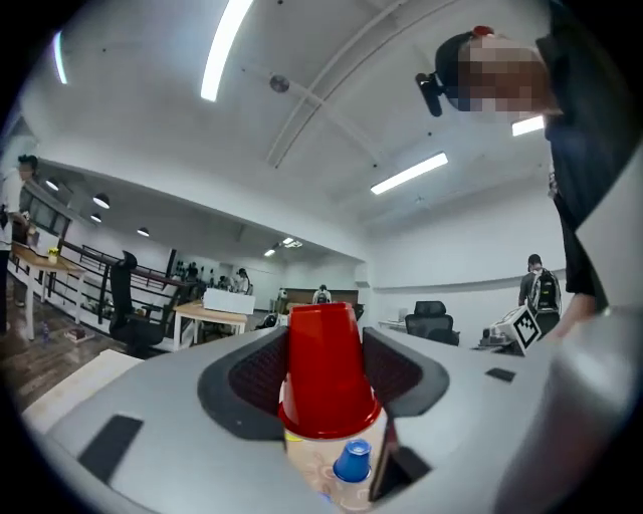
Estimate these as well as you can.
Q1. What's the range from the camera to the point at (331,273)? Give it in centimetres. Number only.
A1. 510.9

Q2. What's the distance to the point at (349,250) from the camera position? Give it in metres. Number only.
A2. 3.523

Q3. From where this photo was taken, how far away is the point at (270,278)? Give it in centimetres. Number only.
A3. 546.1

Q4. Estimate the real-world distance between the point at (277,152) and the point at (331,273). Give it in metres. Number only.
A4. 3.854

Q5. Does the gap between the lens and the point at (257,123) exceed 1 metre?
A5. yes

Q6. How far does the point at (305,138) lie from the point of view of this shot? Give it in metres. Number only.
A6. 2.120

